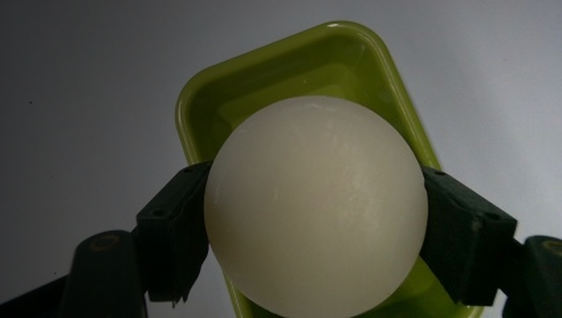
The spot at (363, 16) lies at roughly 16 cm from the camera.
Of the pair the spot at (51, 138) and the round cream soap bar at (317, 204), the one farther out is the spot at (51, 138).
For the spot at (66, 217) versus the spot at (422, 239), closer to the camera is the spot at (422, 239).
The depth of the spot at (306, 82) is 14 cm.
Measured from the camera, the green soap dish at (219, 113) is 14 cm away.
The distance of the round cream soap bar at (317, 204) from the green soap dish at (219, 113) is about 8 cm.
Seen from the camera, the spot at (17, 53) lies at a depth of 17 cm.
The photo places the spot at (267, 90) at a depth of 14 cm.
